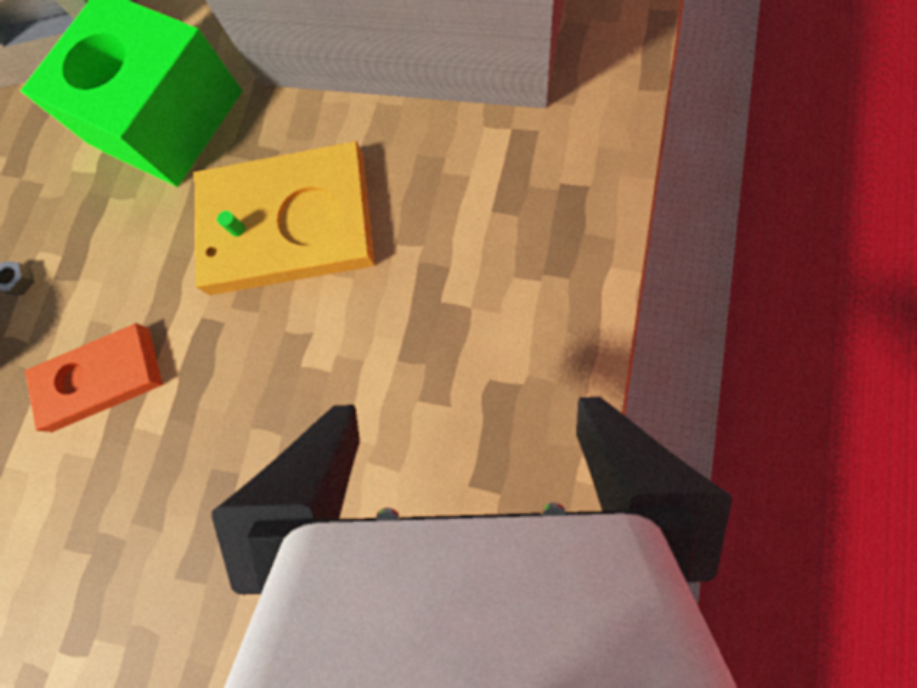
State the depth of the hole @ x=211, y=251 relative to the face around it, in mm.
approx. 4 millimeters

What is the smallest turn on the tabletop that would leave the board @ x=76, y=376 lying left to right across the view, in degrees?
approx. 22 deg

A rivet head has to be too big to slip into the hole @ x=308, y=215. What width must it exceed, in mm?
approx. 33 millimeters

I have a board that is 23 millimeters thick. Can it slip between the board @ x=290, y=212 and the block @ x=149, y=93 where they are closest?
no

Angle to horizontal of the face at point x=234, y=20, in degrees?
approx. 90 deg

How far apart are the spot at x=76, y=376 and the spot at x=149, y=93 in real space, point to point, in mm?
approx. 145 millimeters

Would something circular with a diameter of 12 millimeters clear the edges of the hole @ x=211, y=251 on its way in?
no

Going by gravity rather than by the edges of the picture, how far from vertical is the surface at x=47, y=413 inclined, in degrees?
approx. 90 deg

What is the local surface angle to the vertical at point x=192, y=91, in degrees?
approx. 0 deg

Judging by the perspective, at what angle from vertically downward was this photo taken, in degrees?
approx. 16 deg

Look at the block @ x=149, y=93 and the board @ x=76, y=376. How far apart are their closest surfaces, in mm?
approx. 81 millimeters

